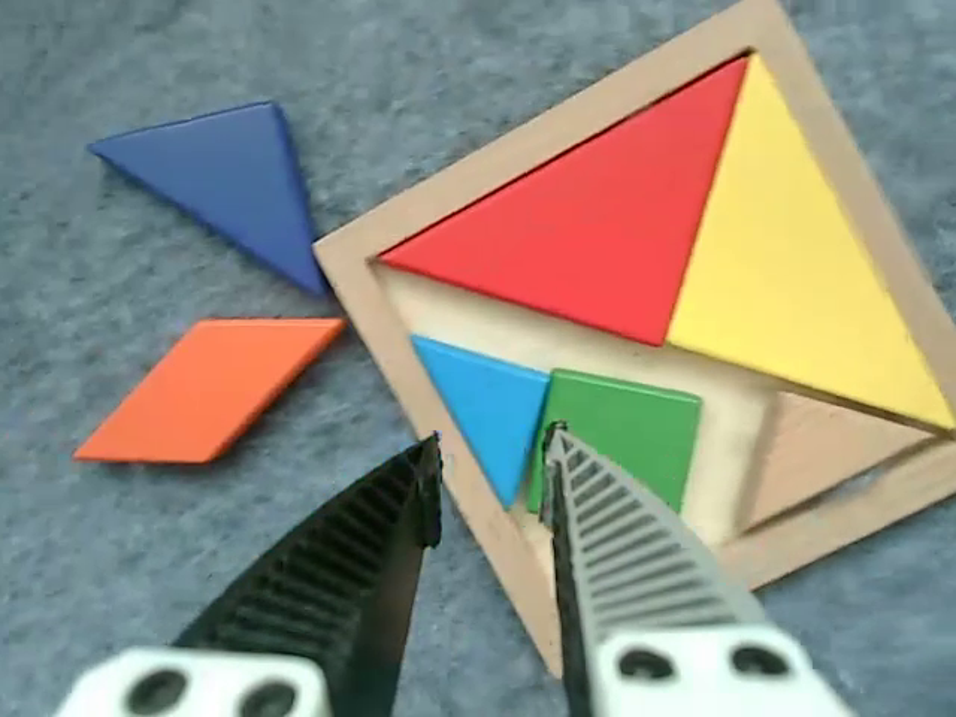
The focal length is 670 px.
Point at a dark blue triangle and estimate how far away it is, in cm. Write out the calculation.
Location: (224, 165)
Endpoints: (204, 223), (278, 107)
Apparent size = sqrt((278 - 204)^2 + (223 - 107)^2) = 138 px
True size: about 3.2 cm
Distance from the camera = focal length * true size / apparent size = 670 * 3.2 / 138 = 15.5 cm
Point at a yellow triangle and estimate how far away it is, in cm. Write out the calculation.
Location: (784, 299)
Endpoints: (668, 341), (857, 239)
Apparent size = sqrt((857 - 668)^2 + (341 - 239)^2) = 215 px
True size: about 4.7 cm
Distance from the camera = focal length * true size / apparent size = 670 * 4.7 / 215 = 14.6 cm
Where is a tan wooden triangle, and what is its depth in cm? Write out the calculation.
Location: (822, 444)
Endpoints: (793, 394), (837, 483)
Apparent size = sqrt((837 - 793)^2 + (483 - 394)^2) = 99 px
True size: about 2.3 cm
Distance from the camera = focal length * true size / apparent size = 670 * 2.3 / 99 = 15.6 cm
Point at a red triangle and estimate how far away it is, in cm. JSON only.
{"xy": [586, 242], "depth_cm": 15.3}
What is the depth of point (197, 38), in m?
0.164
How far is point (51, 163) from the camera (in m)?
0.168
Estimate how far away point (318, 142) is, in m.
0.165
